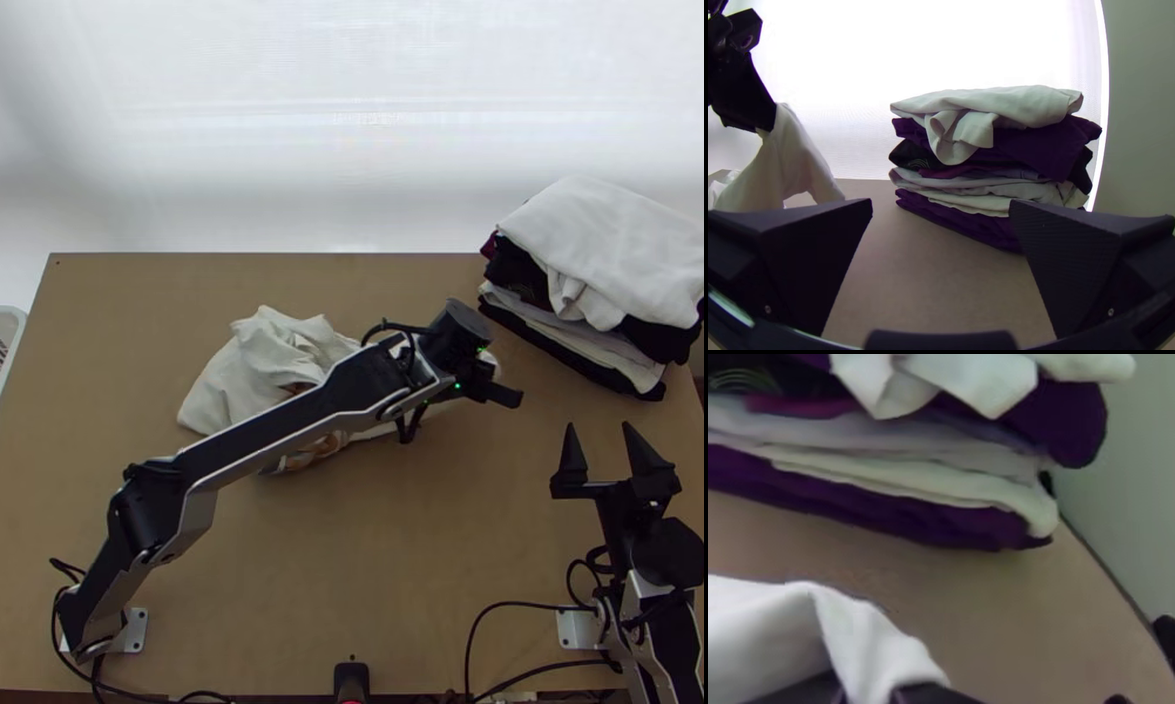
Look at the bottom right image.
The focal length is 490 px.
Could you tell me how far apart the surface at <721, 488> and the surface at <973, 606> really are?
219 millimeters
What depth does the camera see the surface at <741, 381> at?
283 millimeters
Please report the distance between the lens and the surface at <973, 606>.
397 millimeters
